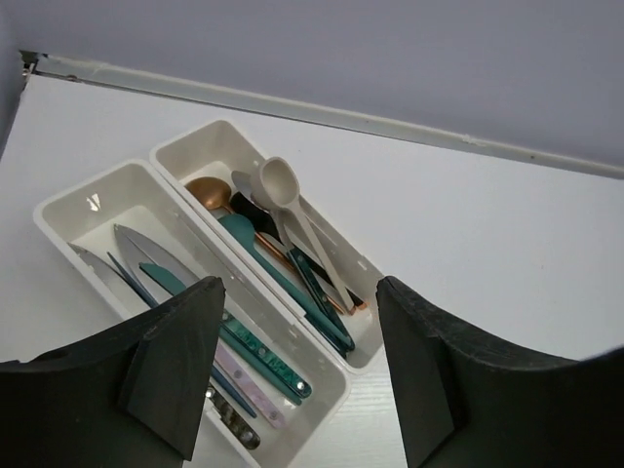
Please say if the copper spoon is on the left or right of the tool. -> Left
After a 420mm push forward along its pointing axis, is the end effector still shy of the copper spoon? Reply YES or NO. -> NO
